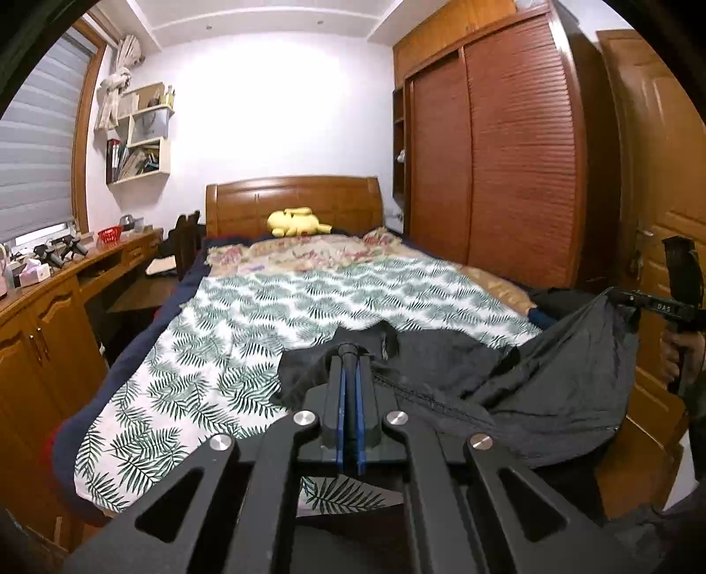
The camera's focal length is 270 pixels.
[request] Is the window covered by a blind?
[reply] Yes, a grey blind covers most of the window on the left.
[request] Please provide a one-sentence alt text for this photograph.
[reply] A robotic gripper is positioned over a dark garment on a bed in a bedroom with wooden furniture.
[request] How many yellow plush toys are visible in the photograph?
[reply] One
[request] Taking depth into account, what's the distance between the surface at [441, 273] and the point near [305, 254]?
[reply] 0.90 m.
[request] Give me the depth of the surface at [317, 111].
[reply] 1.93 m.
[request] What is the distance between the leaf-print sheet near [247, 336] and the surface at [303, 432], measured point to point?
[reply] 0.72 m.
